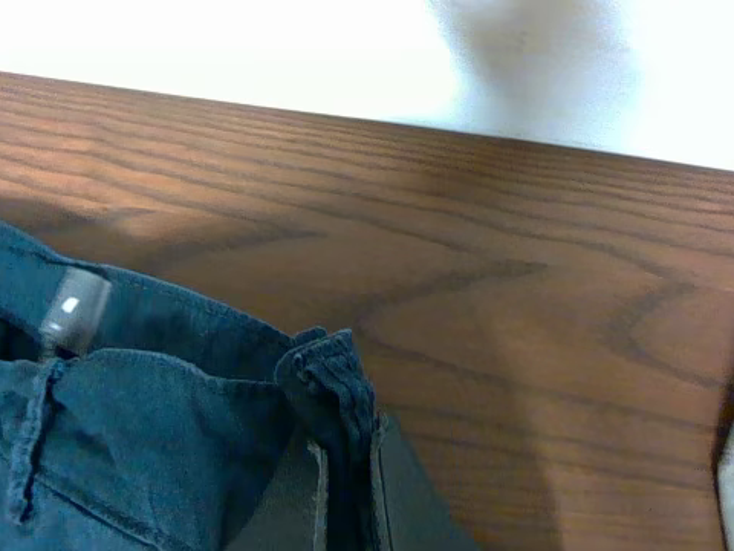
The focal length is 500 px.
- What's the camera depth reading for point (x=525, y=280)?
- 250 millimetres.
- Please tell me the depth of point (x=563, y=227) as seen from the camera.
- 257 millimetres.
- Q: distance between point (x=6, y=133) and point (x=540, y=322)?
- 288 millimetres.
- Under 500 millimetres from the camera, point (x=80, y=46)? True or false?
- True.
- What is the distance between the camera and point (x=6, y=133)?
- 246 millimetres.
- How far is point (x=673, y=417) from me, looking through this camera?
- 242 millimetres.
